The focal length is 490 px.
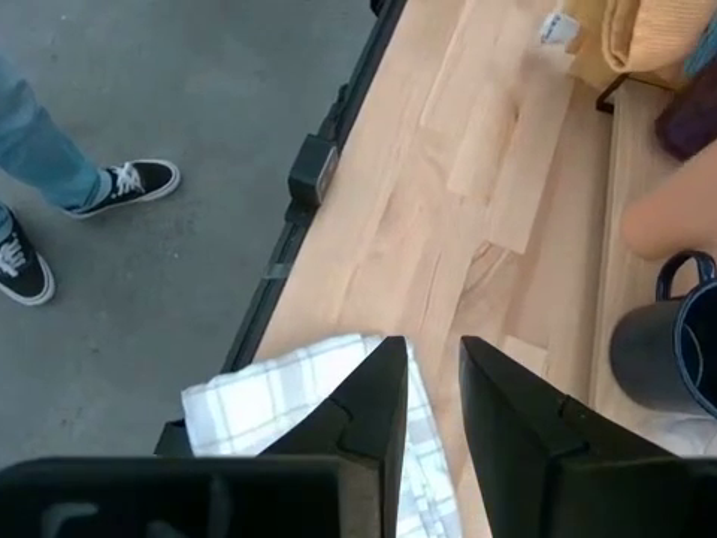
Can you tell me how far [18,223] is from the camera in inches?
49.93

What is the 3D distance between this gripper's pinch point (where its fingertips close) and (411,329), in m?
0.323

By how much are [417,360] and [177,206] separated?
1059 mm

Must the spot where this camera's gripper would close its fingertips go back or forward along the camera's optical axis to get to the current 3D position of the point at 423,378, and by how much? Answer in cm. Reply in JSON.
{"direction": "forward", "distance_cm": 31.1}

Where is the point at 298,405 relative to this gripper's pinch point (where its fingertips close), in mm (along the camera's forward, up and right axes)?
(269, -86, -64)

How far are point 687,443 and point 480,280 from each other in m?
0.224

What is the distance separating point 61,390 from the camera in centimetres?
118.4

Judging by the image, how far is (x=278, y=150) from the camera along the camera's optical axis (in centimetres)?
136.4

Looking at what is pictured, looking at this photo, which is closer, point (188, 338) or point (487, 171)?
point (487, 171)

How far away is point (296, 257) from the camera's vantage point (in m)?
0.433

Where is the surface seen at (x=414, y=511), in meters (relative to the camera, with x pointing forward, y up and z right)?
(0.375, -0.189, 0.044)

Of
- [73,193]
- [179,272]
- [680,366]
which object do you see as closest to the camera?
[680,366]

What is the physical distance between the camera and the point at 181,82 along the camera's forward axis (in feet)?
4.557

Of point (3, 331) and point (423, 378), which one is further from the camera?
point (3, 331)

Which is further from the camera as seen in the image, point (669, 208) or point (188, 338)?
point (188, 338)

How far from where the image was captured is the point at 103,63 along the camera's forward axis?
4.540 ft

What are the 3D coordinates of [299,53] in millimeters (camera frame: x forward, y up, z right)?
(1438, 632, -170)

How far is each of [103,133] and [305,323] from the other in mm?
1185

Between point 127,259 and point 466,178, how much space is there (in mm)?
1060

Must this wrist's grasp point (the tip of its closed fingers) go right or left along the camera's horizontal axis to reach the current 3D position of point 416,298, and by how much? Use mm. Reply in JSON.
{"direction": "right", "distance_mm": 34}

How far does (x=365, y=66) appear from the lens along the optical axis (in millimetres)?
483

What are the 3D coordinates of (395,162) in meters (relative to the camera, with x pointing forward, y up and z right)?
(0.463, 0.102, 0.036)

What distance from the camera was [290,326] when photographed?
42.0cm

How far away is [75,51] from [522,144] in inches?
54.57

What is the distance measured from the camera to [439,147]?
1.543 ft

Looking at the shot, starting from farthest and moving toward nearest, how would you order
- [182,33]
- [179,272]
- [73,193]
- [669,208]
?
[182,33]
[179,272]
[73,193]
[669,208]

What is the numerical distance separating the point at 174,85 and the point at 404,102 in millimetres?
1119
